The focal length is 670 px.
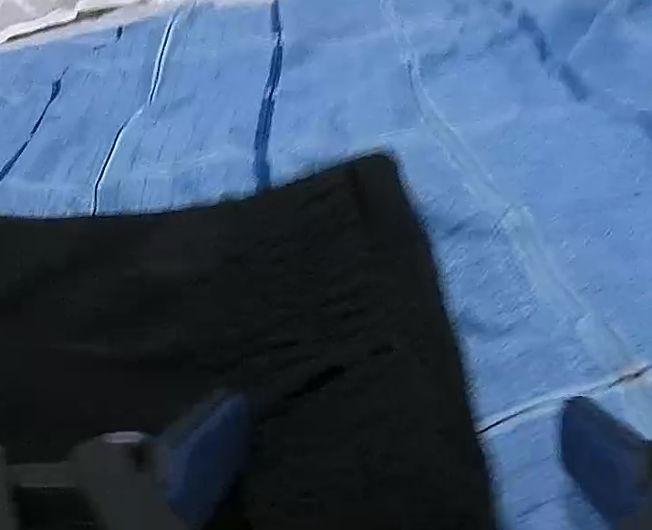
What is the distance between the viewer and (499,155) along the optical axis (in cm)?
33.7

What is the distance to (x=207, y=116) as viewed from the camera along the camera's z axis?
45.6 centimetres

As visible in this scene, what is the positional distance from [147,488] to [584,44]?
1.587ft

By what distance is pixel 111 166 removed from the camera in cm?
41.2

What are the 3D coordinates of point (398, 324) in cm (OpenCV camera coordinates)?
(2.3, 1.9, 22.2)

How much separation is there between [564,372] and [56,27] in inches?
38.09

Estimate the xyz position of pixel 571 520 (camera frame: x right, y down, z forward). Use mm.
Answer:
(62, 67, 160)

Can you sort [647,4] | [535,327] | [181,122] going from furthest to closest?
[647,4], [181,122], [535,327]

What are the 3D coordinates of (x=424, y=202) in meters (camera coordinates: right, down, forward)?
(0.045, -0.029, 0.310)

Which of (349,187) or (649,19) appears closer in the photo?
(349,187)

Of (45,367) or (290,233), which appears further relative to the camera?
(290,233)

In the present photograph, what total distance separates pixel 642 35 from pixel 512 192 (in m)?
0.28

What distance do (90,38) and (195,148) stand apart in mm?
423

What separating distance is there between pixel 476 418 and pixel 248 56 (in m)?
0.42

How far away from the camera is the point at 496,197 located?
11.97 inches

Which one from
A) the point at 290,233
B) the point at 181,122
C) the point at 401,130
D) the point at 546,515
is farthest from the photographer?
the point at 181,122

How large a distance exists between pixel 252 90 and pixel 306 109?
6.5cm

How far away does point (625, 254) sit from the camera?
0.25 m

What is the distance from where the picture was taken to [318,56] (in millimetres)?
532

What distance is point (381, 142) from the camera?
0.38 meters

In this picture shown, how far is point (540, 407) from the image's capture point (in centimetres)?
19.6

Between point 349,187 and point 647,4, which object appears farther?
point 647,4

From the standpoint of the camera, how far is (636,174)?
0.979 ft
